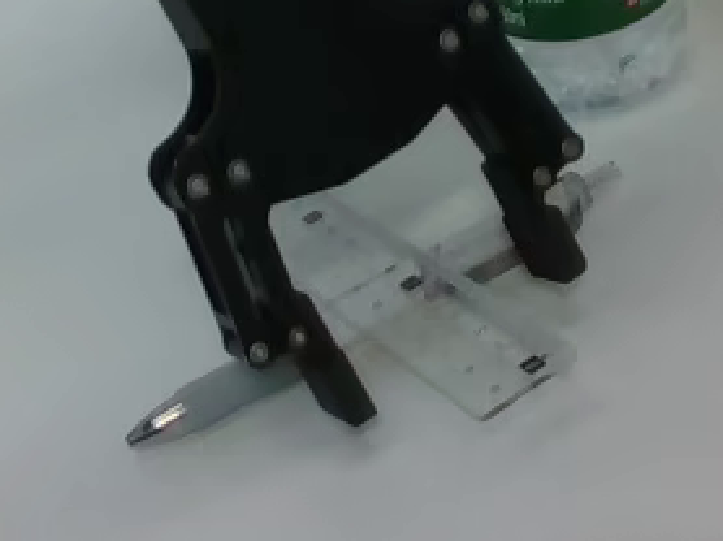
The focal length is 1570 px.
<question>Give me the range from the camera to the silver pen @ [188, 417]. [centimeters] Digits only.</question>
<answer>39.4</answer>
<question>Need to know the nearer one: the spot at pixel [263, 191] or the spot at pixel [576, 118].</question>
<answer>spot at pixel [263, 191]</answer>
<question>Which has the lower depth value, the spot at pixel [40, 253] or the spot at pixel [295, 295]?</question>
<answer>spot at pixel [295, 295]</answer>
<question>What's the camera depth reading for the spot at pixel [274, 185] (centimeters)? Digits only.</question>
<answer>34.4</answer>
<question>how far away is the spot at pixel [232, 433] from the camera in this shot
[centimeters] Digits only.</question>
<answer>39.3</answer>
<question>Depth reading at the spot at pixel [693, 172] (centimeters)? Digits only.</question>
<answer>42.8</answer>
